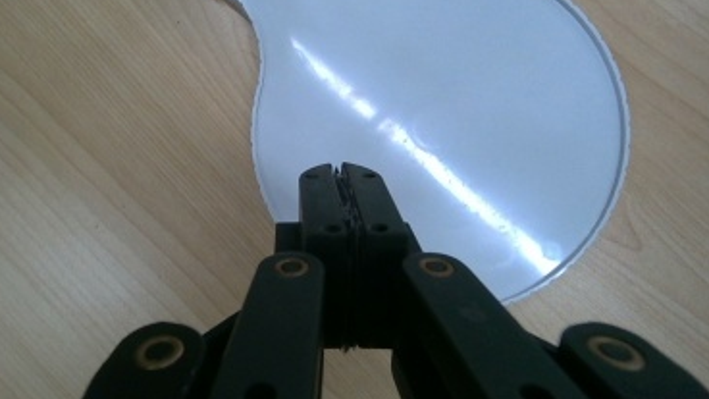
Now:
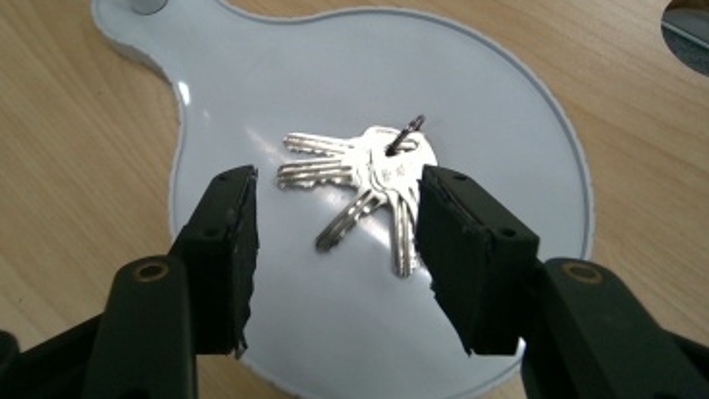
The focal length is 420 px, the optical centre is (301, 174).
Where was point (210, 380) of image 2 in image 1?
hidden
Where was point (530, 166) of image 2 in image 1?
[577, 125]
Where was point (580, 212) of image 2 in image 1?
[613, 169]
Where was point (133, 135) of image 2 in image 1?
[213, 67]
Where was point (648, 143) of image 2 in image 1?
[692, 107]
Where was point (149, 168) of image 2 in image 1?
[228, 99]
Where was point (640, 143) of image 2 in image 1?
[684, 107]
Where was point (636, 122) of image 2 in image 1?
[687, 86]
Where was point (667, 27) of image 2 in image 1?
out of view
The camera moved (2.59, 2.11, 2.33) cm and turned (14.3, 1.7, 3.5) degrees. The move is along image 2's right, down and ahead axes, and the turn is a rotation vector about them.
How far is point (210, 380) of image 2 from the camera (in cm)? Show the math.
In image 1: hidden, so can't triangulate
Estimated depth ≈ 16.6 cm
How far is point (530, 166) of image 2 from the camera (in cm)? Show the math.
In image 1: (577, 125)
Lens distortion: small
Without the rotation = (577, 125) rotated by (-14.3, -1.7, -3.5) degrees = (559, 214)
Shift in y = 214 − 166 = 48 px
Pixels from centre = 214 − 174 = 40 px
Depth = (focal length × move down − pixels from centre × move ahead) / shift = (420 × 2.11 − 40 × 2.33) / 48 = (886.2 − 93.2) / 48 = 793 / 48 = 16.5 cm
